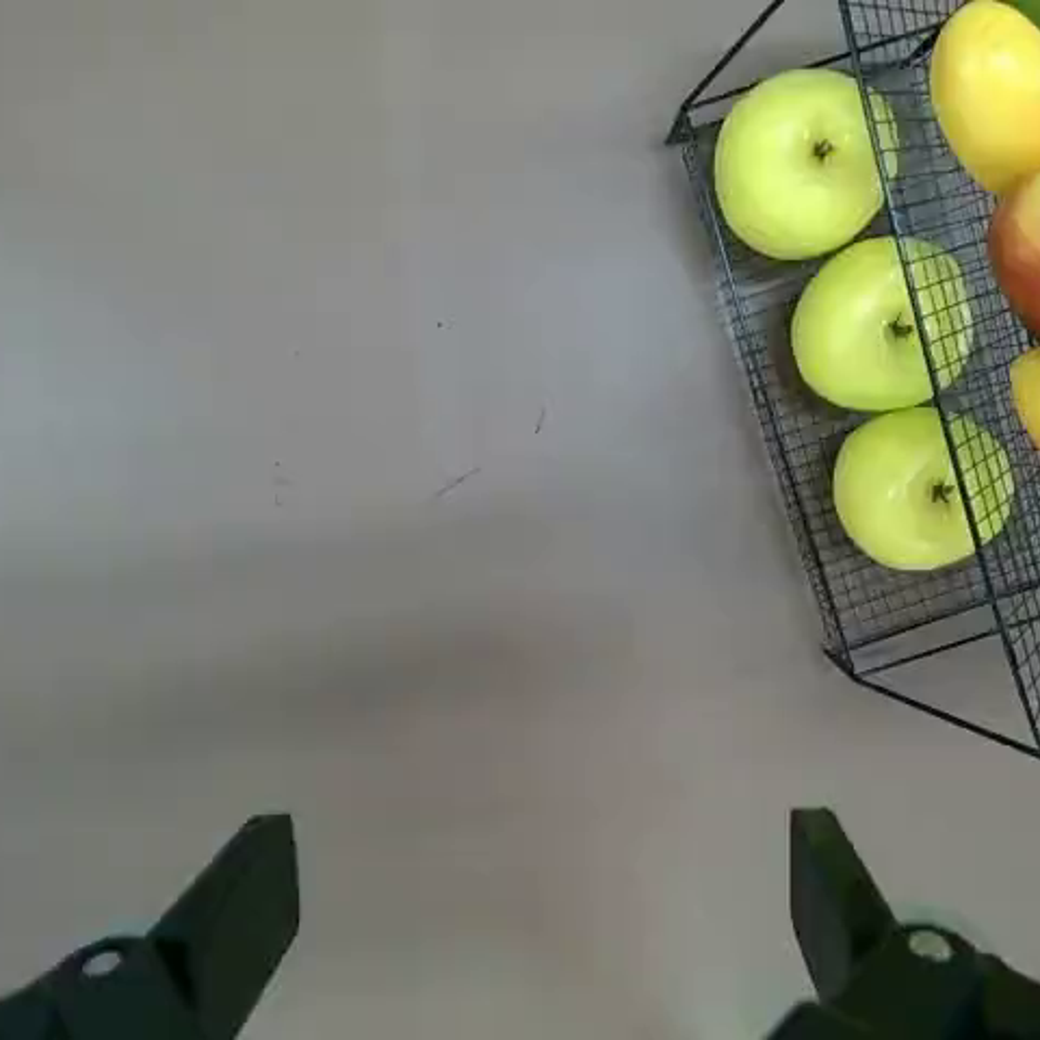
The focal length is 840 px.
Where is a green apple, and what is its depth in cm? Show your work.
Location: (798, 185)
Endpoints: (775, 76), (812, 256)
Apparent size = √((812 - 775)² + (256 - 76)²) = 184 px
Real size ≈ 10.5 cm
Distance from the camera = focal length × real size / apparent size = 840 × 10.5 / 184 = 47.9 cm
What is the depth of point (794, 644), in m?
0.628
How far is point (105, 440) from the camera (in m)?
0.594
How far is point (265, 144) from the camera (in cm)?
57.2
